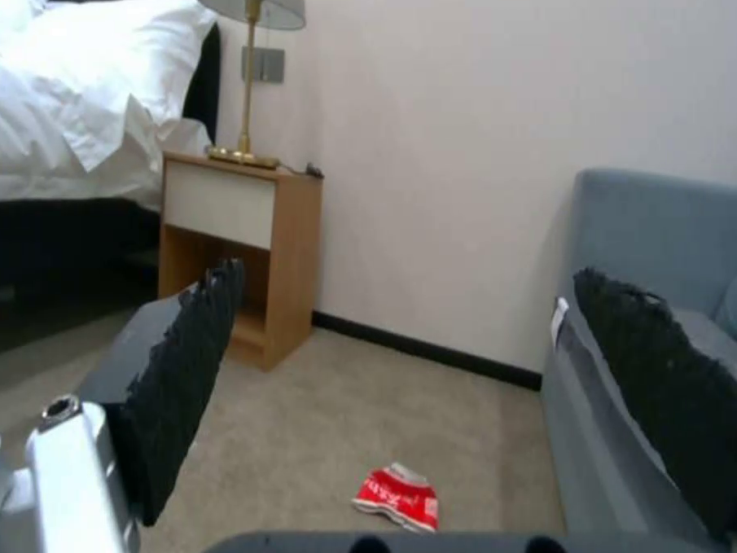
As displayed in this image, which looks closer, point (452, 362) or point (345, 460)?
point (345, 460)

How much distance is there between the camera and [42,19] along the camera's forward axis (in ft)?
4.958

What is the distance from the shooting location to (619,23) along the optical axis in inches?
46.50

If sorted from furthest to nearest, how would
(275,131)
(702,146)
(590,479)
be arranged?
(275,131), (702,146), (590,479)

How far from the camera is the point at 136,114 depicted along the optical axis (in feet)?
3.377

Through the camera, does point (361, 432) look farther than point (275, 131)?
No

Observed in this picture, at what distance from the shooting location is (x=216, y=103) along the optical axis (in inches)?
62.13

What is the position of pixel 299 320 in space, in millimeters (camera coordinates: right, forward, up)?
(-237, 1363, -113)

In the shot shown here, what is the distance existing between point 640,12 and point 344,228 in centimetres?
106.3

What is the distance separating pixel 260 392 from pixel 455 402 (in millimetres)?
585

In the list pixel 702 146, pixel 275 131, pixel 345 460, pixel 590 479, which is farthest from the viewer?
pixel 275 131

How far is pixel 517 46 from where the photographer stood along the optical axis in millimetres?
1267

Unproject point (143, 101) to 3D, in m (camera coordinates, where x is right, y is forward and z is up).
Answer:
(-0.712, 1.260, 0.416)

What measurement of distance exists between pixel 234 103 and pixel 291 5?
1.641 feet

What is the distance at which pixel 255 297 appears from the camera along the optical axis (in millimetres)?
1482

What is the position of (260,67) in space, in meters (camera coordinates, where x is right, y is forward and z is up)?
(-0.416, 1.524, 0.603)

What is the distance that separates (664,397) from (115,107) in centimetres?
117.0

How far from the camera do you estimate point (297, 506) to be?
76.5 cm

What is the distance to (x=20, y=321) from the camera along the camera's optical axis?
3.994 ft

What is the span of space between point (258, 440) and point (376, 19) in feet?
3.616

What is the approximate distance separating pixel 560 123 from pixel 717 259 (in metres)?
0.507

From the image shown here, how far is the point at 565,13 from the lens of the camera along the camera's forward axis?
121.8 cm

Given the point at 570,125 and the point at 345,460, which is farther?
the point at 570,125
